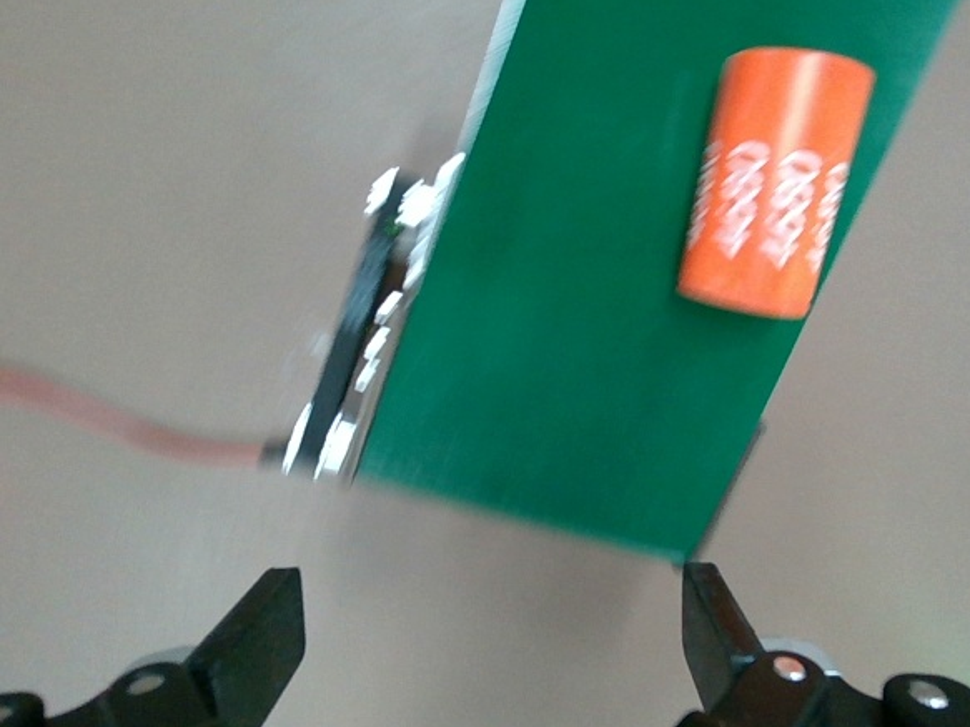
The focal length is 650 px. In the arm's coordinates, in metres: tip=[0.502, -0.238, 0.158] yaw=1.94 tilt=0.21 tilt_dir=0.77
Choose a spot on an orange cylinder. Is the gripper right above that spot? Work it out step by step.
Orange cylinder: pixel (789, 113)
Spot straight below the gripper: (490, 422)
Offset right in the picture ≈ 0.100 m
Offset up in the picture ≈ 0.115 m
Picture right, in the arm's axes = (cos(yaw), sin(yaw)) = (cos(1.94), sin(1.94)) = (-0.361, 0.933)
Picture up, in the arm's axes = (-sin(yaw), cos(yaw)) = (-0.933, -0.361)
Move = offset right × picture right + offset up × picture up = 0.100 × (-0.361, 0.933) + 0.115 × (-0.933, -0.361) = (-0.143, 0.052) m
Goal = tip + move = (0.502, -0.238) + (-0.143, 0.052) = (0.359, -0.186) m
Distance to move = √((-0.143)² + 0.052²) = 0.152 m
Lined up (within 0.02 m)? 0.152 ≥ 0.02, so no
